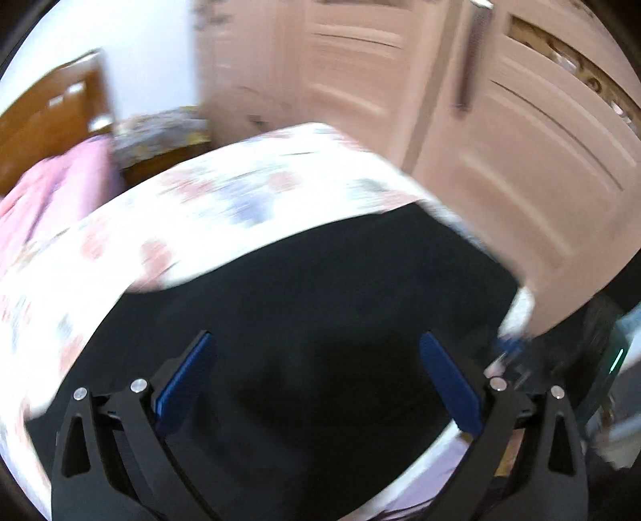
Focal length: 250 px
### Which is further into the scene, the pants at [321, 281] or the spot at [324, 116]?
The spot at [324, 116]

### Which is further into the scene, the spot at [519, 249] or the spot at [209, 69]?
The spot at [209, 69]

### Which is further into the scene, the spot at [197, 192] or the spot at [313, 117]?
The spot at [313, 117]

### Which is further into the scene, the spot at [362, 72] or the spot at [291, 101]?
The spot at [291, 101]

